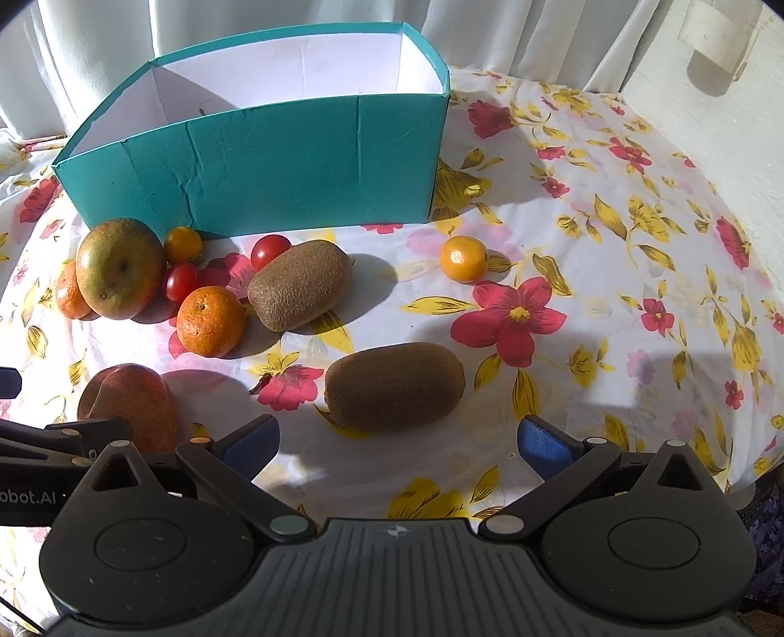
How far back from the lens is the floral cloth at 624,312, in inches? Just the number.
9.9
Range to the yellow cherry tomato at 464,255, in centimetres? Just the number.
23.4
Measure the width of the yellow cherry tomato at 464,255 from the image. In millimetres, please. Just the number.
33
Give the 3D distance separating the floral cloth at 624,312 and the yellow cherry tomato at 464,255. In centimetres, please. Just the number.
14.5
